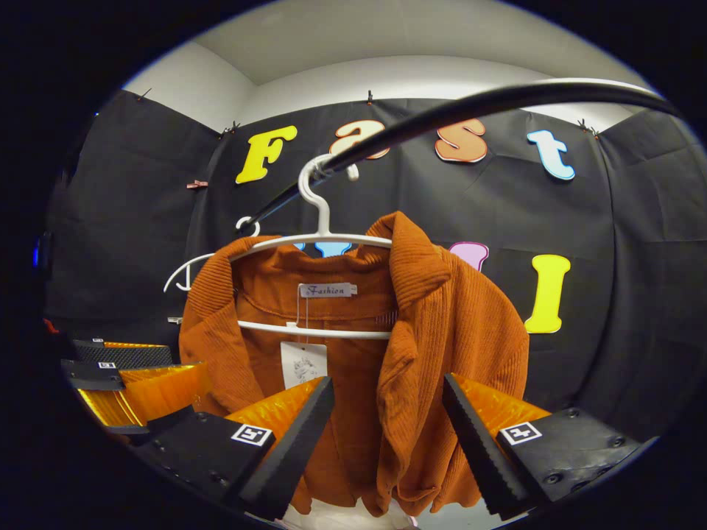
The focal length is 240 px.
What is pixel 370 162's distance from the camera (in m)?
0.785

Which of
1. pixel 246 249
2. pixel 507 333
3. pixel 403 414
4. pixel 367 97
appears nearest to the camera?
pixel 403 414

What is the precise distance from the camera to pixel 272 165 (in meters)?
0.879

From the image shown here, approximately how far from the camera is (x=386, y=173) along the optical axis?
765 millimetres

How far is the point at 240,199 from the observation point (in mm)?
899

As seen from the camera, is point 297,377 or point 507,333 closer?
point 507,333

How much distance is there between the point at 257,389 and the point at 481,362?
0.751 feet

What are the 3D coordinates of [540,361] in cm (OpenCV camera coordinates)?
(61.6, 37.1, 54.1)

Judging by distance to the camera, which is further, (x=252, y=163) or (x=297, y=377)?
(x=252, y=163)

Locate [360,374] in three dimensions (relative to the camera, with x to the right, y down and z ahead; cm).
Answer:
(0.4, 12.2, 21.0)

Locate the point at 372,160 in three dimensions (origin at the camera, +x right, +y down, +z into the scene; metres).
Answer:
(0.057, -0.436, 0.784)

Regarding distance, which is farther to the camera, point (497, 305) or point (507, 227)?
point (507, 227)

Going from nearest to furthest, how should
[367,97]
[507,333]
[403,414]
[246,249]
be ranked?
[403,414] < [507,333] < [246,249] < [367,97]

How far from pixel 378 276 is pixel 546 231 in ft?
2.416

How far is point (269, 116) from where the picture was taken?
97.8 centimetres

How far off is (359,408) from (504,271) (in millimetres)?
636

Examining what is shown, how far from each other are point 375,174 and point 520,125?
71.9cm

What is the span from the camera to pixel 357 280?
0.742 feet

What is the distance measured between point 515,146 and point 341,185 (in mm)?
710

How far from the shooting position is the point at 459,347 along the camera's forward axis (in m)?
0.166

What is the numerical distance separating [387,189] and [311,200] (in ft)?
1.964

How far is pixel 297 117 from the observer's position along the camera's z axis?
895 millimetres

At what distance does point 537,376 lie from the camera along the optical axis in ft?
1.758
